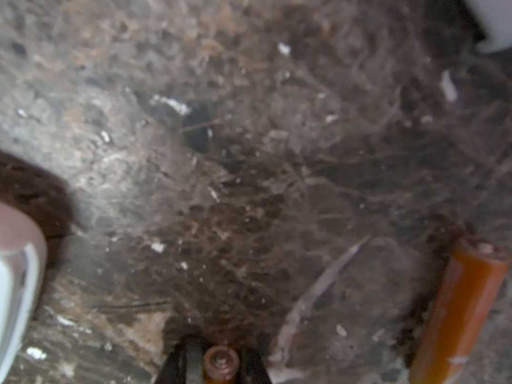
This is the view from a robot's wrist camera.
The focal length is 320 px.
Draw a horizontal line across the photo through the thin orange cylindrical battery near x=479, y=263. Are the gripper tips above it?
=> No.
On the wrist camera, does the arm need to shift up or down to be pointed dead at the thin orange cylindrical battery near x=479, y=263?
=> Up.
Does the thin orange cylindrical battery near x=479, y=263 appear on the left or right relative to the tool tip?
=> Right.
